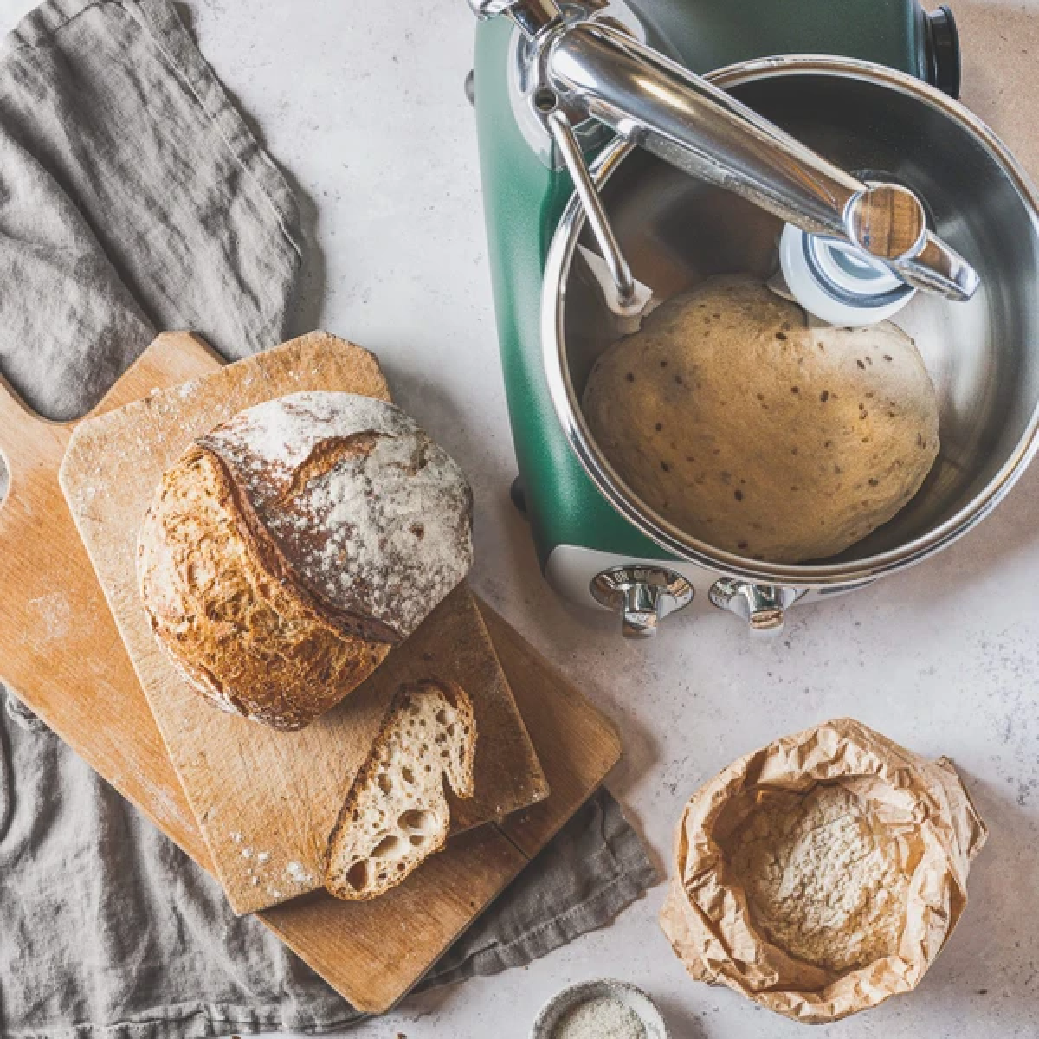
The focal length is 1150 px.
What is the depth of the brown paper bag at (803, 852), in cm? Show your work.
Opposite edges: (877, 732), (762, 1006)
Real size: about 24.4 cm
Size in pixels = sqrt((877 - 762)^2 + (1006 - 732)^2) = 297 px
Depth = focal length * real size / size in pixels = 1150 * 24.4 / 297 = 94.5 cm
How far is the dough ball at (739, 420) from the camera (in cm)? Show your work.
Opposite edges: (580, 409), (938, 409)
Real size: about 24.8 cm
Size in pixels = 938 - 580 = 358 px
Depth = focal length * real size / size in pixels = 1150 * 24.8 / 358 = 79.7 cm
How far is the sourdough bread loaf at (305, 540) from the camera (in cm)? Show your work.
Opposite edges: (174, 665), (417, 424)
Real size: about 26.1 cm
Size in pixels = sqrt((417 - 174)^2 + (665 - 424)^2) = 342 px
Depth = focal length * real size / size in pixels = 1150 * 26.1 / 342 = 87.8 cm
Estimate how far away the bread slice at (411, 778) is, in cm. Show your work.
Opposite edges: (454, 684), (343, 900)
Real size: about 20.3 cm
Size in pixels = sqrt((454 - 343)^2 + (900 - 684)^2) = 243 px
Depth = focal length * real size / size in pixels = 1150 * 20.3 / 243 = 96.1 cm
